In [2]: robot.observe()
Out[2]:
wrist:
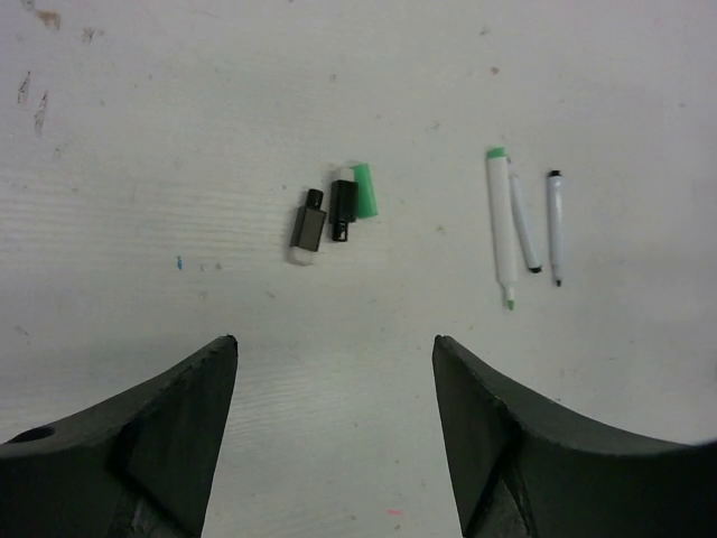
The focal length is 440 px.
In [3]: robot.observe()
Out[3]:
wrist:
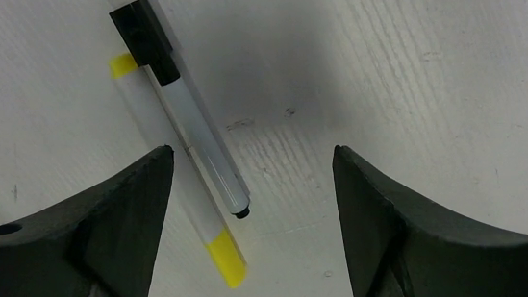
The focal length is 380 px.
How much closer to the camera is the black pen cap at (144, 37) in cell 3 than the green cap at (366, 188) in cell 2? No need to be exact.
4 inches
